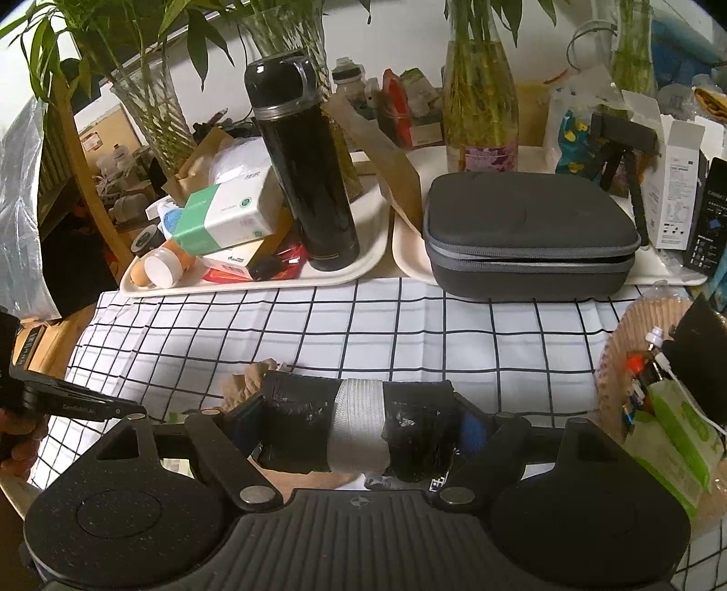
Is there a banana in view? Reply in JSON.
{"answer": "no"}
From the camera's point of view, is the grey zip case seen at <527, 231> or the point at <379, 521> farther away? Answer in a sentence.
Of the point at <379, 521> and the grey zip case seen at <527, 231>, the one with the larger depth is the grey zip case seen at <527, 231>.
Compute the depth of the black flask seen at <305, 181> in camera coordinates. Answer in a sentence.
The black flask seen at <305, 181> sits 303 millimetres from the camera.
i need the depth for the point at <292, 274>
Tell me briefly.
The depth at the point at <292, 274> is 392 millimetres.
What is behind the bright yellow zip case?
The zip case is dark grey, not yellow, and a glass vase with plant stems stands behind it.
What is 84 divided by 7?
84 divided by 7 is 12.
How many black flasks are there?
There is one black flask.
